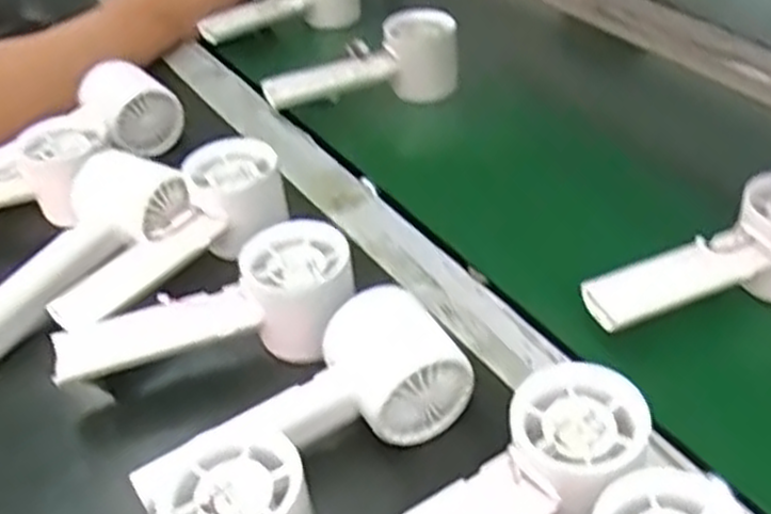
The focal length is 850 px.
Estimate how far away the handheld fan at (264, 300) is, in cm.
46.2
